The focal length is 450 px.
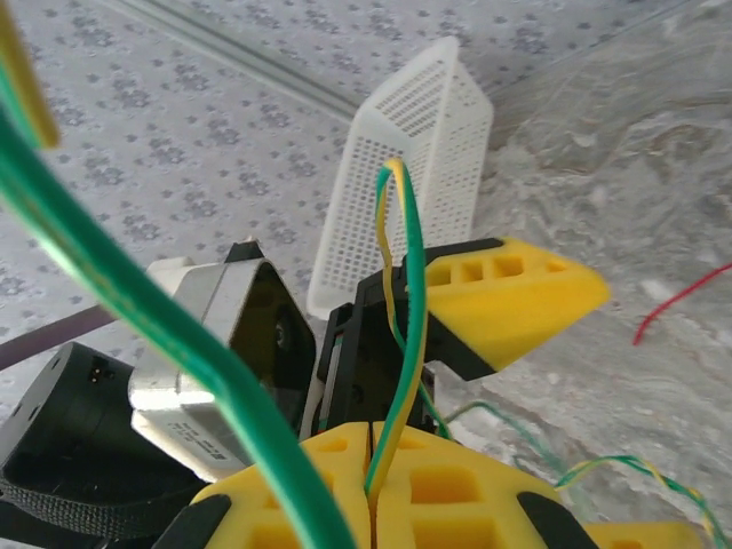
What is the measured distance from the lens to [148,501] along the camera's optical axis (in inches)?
6.23

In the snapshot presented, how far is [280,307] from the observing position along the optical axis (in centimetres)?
12.8

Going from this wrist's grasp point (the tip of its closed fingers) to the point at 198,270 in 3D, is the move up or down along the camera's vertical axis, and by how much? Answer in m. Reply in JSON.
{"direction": "up", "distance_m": 0.037}

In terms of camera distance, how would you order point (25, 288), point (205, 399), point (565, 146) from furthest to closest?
point (25, 288) > point (565, 146) > point (205, 399)

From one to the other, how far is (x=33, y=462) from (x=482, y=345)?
0.520ft

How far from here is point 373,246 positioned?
2.320 feet

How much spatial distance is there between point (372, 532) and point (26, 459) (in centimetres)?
13.8

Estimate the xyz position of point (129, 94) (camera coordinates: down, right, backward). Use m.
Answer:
(-0.250, -0.329, -0.612)

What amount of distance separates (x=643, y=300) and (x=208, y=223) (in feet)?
1.839

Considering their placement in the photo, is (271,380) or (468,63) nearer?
(271,380)

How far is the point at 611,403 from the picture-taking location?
1.131 ft

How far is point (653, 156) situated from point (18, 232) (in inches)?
27.82

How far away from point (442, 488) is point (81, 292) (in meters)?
0.650

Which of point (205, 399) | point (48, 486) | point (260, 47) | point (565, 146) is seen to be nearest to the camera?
point (205, 399)

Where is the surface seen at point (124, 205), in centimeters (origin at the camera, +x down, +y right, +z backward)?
(-9.6, -33.5, -61.1)

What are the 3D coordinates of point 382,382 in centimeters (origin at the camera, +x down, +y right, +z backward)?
(3.8, 0.5, -15.6)

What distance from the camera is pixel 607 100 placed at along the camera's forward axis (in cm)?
42.9

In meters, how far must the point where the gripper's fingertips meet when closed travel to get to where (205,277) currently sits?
0.060

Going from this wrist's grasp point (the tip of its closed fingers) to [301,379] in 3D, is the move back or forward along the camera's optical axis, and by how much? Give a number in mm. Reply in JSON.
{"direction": "forward", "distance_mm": 49}

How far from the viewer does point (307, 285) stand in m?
0.735

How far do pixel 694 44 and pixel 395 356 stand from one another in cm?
39.9

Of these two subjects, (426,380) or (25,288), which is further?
(25,288)

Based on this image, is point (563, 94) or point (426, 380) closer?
point (426, 380)

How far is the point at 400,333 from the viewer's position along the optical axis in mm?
170

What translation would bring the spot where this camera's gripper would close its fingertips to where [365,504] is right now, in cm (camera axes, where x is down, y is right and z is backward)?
(-0.4, -0.1, 3.2)

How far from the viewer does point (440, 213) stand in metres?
0.494

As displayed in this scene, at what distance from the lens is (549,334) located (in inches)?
6.45
